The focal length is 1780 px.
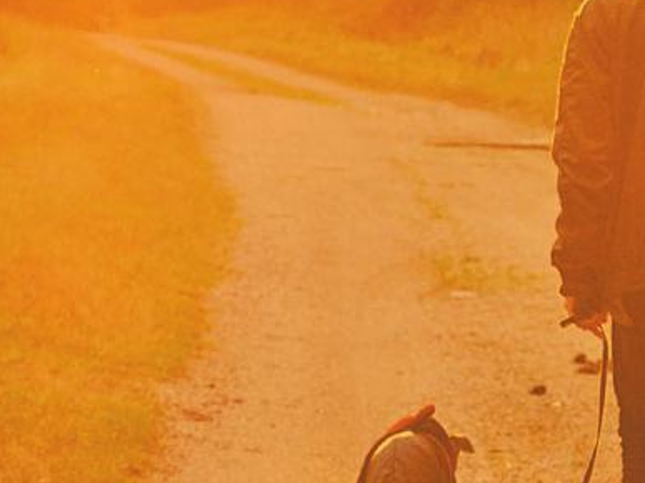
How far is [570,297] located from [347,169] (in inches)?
530

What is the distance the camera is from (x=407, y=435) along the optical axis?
18.1 feet

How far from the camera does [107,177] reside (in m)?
16.2

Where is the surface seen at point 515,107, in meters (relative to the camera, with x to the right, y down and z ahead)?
(2.81, -1.95, 26.06)

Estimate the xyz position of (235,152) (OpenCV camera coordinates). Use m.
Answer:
(-0.98, -1.00, 20.17)

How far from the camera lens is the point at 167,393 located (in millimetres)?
9787

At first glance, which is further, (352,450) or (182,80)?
(182,80)

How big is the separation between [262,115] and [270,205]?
8277 millimetres

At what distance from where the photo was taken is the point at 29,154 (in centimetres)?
1720

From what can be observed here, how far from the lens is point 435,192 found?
679 inches

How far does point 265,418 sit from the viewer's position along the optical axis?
926 centimetres

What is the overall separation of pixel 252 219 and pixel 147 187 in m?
1.18

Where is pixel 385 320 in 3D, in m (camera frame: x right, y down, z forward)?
(0.41, 0.52, 11.61)

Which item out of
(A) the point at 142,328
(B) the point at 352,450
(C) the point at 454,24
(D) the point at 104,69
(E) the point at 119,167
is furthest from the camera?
(C) the point at 454,24

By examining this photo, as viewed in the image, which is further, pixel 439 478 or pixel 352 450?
pixel 352 450

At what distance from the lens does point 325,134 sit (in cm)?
2232

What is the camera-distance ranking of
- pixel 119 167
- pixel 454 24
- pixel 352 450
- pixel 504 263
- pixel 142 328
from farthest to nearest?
pixel 454 24, pixel 119 167, pixel 504 263, pixel 142 328, pixel 352 450

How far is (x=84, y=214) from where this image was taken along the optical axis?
1411 cm

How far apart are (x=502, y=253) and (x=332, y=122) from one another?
1020cm

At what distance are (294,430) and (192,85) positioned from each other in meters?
21.2

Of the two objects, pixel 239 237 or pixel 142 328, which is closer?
pixel 142 328

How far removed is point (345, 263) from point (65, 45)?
912 inches

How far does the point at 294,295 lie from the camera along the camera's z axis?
40.9 ft
